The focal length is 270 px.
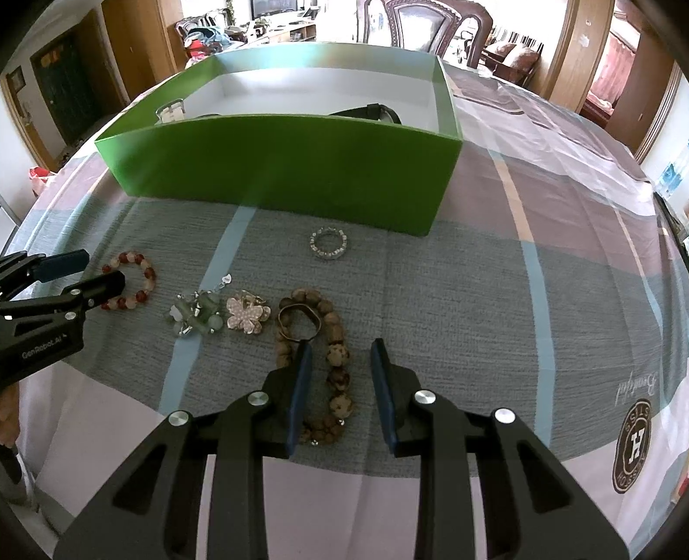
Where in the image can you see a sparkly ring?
(329, 253)

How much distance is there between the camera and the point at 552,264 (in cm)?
15.9

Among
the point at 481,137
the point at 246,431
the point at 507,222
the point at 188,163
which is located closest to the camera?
the point at 246,431

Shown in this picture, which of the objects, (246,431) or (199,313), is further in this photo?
(199,313)

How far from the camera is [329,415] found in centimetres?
11.4

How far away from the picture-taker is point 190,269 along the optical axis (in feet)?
0.496

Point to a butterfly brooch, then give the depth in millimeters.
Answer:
(245,318), 129 millimeters

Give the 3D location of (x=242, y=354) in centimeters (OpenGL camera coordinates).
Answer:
(-5.2, -3.8, -12.7)

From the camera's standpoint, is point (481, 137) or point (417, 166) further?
point (481, 137)

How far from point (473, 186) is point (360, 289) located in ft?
0.445

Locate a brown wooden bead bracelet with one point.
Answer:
(337, 353)

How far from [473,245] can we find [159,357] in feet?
0.682

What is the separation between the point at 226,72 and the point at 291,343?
0.345 m

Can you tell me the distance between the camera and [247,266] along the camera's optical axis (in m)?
0.153

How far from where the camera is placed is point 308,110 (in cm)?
24.4

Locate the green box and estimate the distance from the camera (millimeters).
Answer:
[281,170], 140 millimeters

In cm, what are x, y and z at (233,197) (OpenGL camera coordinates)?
(-7.7, 5.8, -16.9)

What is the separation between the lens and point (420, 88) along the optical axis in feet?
0.760

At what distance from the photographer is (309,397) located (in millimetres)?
118

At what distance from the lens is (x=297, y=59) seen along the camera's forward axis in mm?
228

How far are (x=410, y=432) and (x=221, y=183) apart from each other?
17.4cm

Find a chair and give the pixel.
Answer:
[424, 22]
